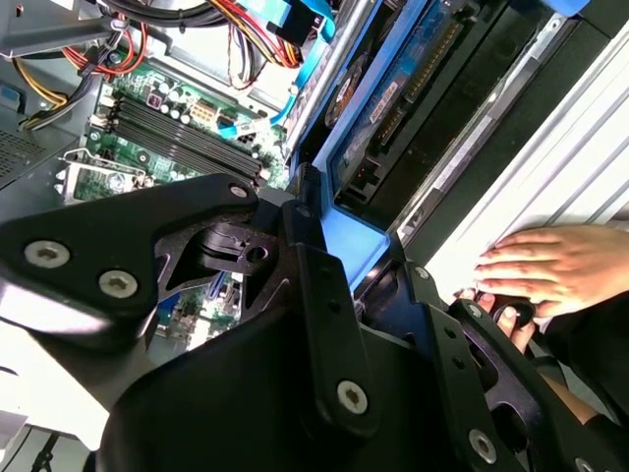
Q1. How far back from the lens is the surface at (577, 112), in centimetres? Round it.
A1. 36 cm.

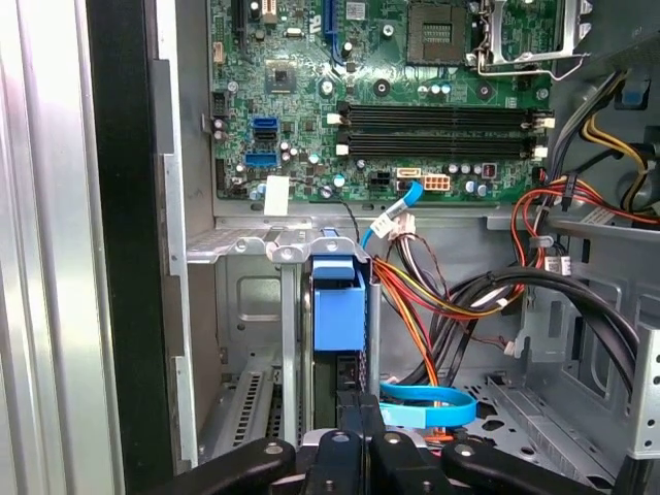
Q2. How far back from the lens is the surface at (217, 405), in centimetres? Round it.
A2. 28 cm.

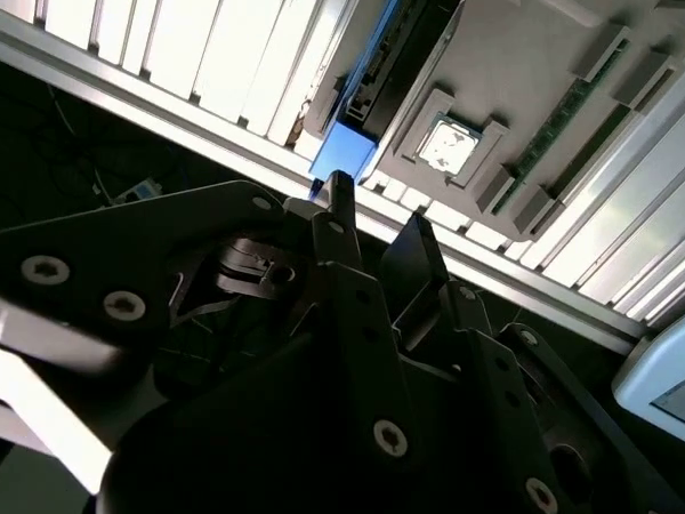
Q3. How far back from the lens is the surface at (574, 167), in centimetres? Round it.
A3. 33 cm.

